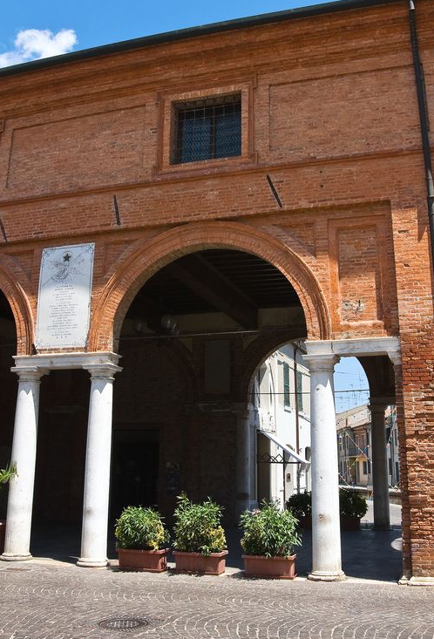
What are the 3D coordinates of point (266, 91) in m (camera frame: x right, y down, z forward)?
(0.82, -3.80, 10.53)

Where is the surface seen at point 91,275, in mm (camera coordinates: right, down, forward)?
(-2109, -739, 10821)

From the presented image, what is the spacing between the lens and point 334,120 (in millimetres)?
10061

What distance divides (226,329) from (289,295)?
2351 millimetres

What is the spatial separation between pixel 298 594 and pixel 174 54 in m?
8.61

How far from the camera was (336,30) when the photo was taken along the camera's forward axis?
33.2ft

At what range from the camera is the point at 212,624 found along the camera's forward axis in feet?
20.8

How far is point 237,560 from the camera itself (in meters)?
10.8

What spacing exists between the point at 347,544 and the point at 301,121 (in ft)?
26.6

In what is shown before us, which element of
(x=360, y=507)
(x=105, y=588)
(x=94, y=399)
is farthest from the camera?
(x=360, y=507)

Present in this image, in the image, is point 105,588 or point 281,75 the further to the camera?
point 281,75

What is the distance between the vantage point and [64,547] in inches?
469

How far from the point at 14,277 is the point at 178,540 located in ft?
17.4

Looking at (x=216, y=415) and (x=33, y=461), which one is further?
(x=216, y=415)

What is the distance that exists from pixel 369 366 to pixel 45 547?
8560mm

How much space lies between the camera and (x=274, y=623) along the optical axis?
20.9 feet

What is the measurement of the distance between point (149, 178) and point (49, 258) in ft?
7.41

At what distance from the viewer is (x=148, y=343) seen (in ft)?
58.9

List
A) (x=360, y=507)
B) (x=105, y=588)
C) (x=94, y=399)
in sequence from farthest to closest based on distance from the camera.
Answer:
(x=360, y=507), (x=94, y=399), (x=105, y=588)

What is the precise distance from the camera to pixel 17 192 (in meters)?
11.8

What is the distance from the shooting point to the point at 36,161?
11817 millimetres

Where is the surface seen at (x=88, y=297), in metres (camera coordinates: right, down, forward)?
(-2.15, -0.37, 10.73)

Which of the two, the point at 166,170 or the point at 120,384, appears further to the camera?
the point at 120,384
